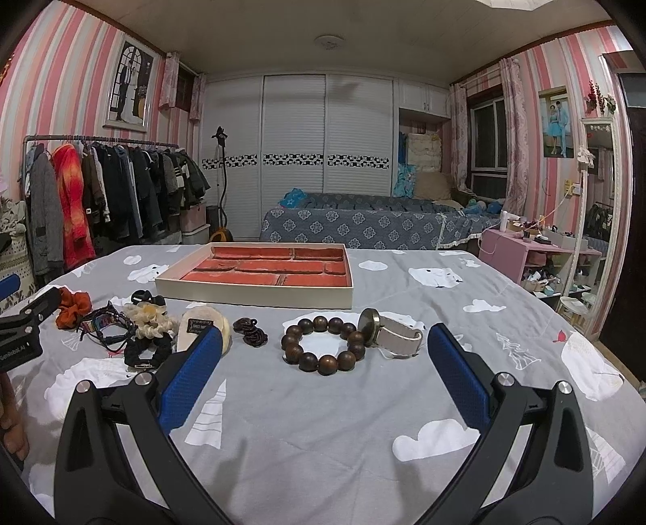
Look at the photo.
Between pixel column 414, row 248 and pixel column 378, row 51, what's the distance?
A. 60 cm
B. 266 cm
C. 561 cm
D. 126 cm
B
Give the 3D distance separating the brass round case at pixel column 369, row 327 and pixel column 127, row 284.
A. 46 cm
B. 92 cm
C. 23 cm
A
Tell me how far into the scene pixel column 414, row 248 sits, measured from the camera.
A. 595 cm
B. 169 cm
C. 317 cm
B
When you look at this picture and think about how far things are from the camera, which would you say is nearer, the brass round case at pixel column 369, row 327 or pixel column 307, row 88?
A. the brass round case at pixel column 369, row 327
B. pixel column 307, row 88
A
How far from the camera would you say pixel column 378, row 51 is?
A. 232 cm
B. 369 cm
A
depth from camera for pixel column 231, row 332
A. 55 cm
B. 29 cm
B
